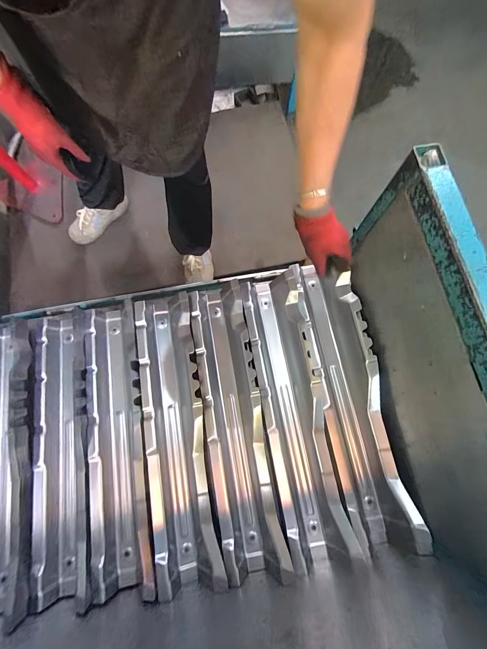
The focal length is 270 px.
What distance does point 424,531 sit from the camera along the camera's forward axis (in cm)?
49.0

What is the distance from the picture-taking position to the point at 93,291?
3.298 feet

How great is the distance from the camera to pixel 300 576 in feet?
1.604

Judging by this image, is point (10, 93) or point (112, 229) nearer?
point (10, 93)

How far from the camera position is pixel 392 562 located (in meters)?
0.512

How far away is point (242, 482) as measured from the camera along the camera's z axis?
56.6 centimetres

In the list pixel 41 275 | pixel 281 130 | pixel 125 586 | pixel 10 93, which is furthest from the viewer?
pixel 281 130

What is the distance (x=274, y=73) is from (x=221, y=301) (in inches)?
45.45

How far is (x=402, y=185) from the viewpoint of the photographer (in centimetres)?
41.2

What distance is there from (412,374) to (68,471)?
75.0 cm

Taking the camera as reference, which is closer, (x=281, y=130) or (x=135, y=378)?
(x=135, y=378)

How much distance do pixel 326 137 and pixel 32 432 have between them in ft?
2.618

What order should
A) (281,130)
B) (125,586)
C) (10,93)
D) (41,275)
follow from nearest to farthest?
(10,93) → (125,586) → (41,275) → (281,130)

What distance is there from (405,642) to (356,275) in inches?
25.46

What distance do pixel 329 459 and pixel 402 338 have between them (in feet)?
0.918

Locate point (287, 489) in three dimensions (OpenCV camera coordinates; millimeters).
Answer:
(91, 336, 544)

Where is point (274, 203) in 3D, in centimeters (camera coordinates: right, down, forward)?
(13.1, -51.4, 113.3)

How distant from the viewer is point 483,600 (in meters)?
0.374

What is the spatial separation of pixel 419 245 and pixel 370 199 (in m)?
2.230

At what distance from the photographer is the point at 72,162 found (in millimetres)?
473

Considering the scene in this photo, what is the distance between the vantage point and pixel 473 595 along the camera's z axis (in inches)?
15.37

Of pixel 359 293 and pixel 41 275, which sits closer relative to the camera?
pixel 359 293

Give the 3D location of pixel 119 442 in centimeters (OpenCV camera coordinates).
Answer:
(-28.6, 27.3, 61.7)
